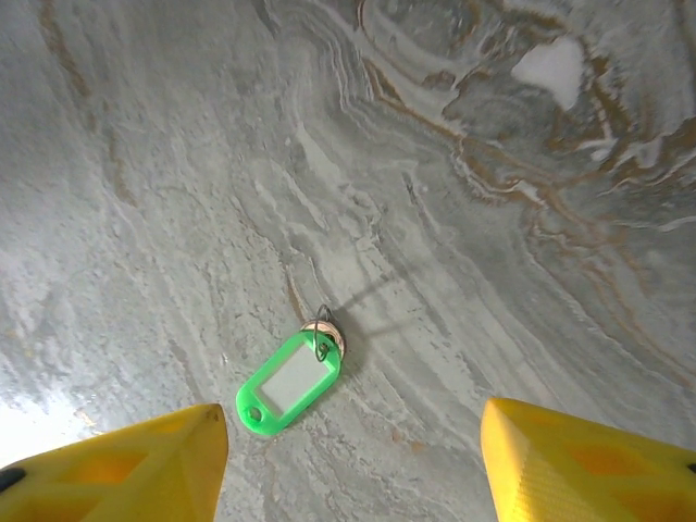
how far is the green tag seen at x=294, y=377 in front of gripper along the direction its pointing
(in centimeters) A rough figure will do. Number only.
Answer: 5
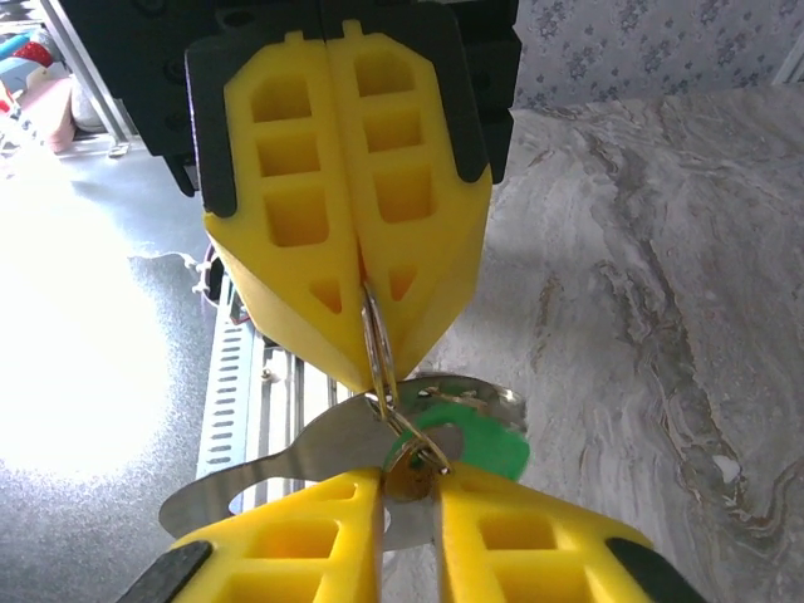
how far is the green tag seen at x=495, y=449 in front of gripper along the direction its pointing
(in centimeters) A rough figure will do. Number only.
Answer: 1
